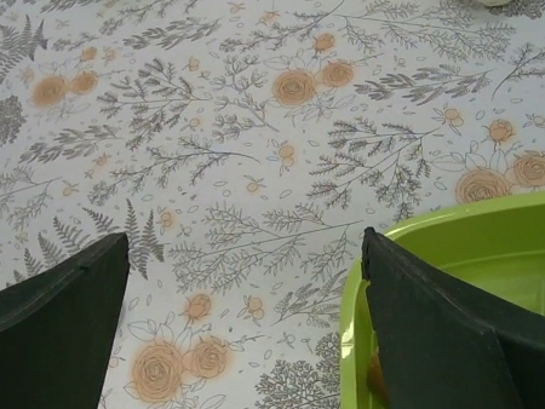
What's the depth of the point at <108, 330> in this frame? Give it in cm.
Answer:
About 12.7 cm.
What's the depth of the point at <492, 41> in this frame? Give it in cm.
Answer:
About 40.9 cm.
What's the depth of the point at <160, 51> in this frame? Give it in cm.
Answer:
About 47.6 cm.
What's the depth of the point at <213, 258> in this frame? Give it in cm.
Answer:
About 38.3 cm.
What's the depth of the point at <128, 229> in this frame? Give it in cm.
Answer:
About 40.7 cm.
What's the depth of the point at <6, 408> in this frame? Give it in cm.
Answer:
About 7.5 cm.
